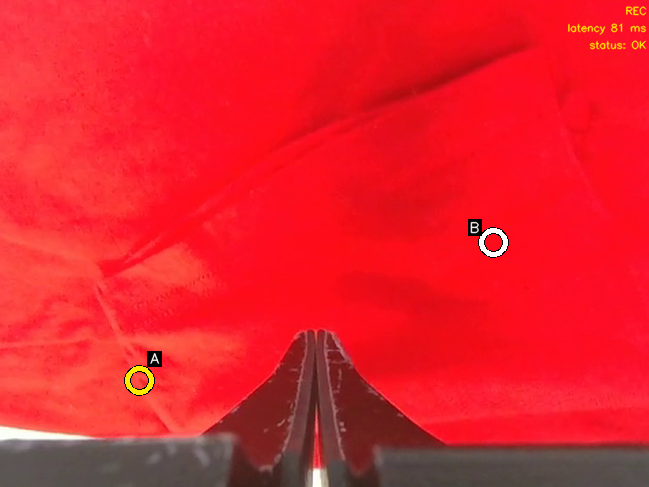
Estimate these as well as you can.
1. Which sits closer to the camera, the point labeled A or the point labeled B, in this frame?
the point labeled B
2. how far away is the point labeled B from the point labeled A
138 mm
